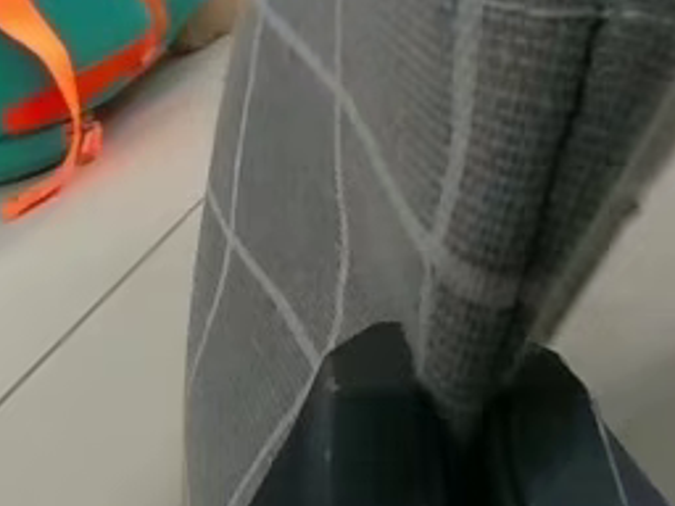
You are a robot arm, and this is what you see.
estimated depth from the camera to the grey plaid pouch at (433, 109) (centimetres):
7.6
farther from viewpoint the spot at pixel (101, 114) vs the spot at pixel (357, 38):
spot at pixel (101, 114)
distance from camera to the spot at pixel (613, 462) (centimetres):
6.7
